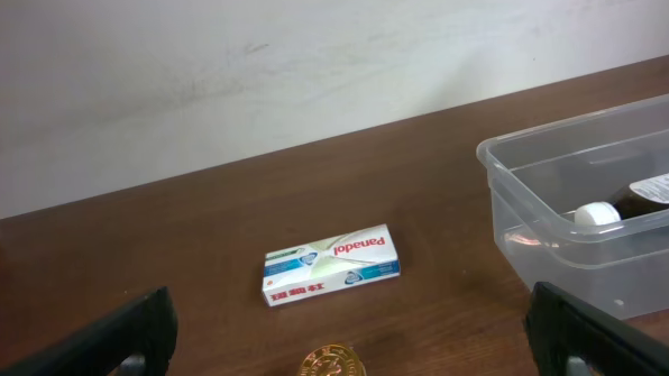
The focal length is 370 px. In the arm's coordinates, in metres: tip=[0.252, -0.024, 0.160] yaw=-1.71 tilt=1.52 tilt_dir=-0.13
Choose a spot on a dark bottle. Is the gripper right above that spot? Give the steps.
Dark bottle: at (661, 192)
Spot straight below the gripper: below the image
Gap right in the image ≈ 0.235 m
Gap up in the image ≈ 0.189 m
Image right, in the arm's axes = (cos(yaw), sin(yaw)) = (cos(-1.71), sin(-1.71)) = (-0.139, -0.990)
Image up, in the arm's axes = (-sin(yaw), cos(yaw)) = (0.990, -0.139)
Move = gap right * image right + gap up * image up = 0.235 * (-0.139, -0.990) + 0.189 * (0.990, -0.139) = (0.154, -0.259) m
Target = tip + move = (0.252, -0.024) + (0.154, -0.259) = (0.406, -0.283) m
Length of the move = sqrt(0.154^2 + (-0.259)^2) = 0.301 m
Lined up (within 0.02 m)? 0.301 >= 0.02, so no
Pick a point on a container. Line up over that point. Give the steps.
Container: at (631, 264)
Spot straight below the gripper: below the image
Gap right in the image ≈ 0.151 m
Gap up in the image ≈ 0.099 m
Image right, in the arm's axes = (cos(yaw), sin(yaw)) = (cos(-1.71), sin(-1.71)) = (-0.139, -0.990)
Image up, in the arm's axes = (-sin(yaw), cos(yaw)) = (0.990, -0.139)
Move = gap right * image right + gap up * image up = 0.151 * (-0.139, -0.990) + 0.099 * (0.990, -0.139) = (0.077, -0.163) m
Target = tip + move = (0.252, -0.024) + (0.077, -0.163) = (0.329, -0.187) m
Length of the move = sqrt(0.077^2 + (-0.163)^2) = 0.180 m
Lined up to begin with (within 0.02 m)? 0.180 >= 0.02, so no
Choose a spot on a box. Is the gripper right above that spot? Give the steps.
Box: at (345, 262)
Spot straight below the gripper: below the image
Gap right in the image ≈ -0.037 m
Gap up in the image ≈ 0.181 m
Image right, in the arm's axes = (cos(yaw), sin(yaw)) = (cos(-1.71), sin(-1.71)) = (-0.139, -0.990)
Image up, in the arm's axes = (-sin(yaw), cos(yaw)) = (0.990, -0.139)
Move = gap right * image right + gap up * image up = -0.037 * (-0.139, -0.990) + 0.181 * (0.990, -0.139) = (0.184, 0.011) m
Target = tip + move = (0.252, -0.024) + (0.184, 0.011) = (0.436, -0.013) m
Length of the move = sqrt(0.184^2 + 0.011^2) = 0.184 m
Lined up (within 0.02 m)? 0.184 >= 0.02, so no
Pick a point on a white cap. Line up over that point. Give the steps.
White cap: at (596, 213)
Spot straight below the gripper: below the image
Gap right in the image ≈ 0.170 m
Gap up in the image ≈ 0.168 m
Image right, in the arm's axes = (cos(yaw), sin(yaw)) = (cos(-1.71), sin(-1.71)) = (-0.139, -0.990)
Image up, in the arm's axes = (-sin(yaw), cos(yaw)) = (0.990, -0.139)
Move = gap right * image right + gap up * image up = 0.170 * (-0.139, -0.990) + 0.168 * (0.990, -0.139) = (0.143, -0.192) m
Target = tip + move = (0.252, -0.024) + (0.143, -0.192) = (0.395, -0.216) m
Length of the move = sqrt(0.143^2 + (-0.192)^2) = 0.239 m
Lined up to begin with (within 0.02 m)? 0.239 >= 0.02, so no
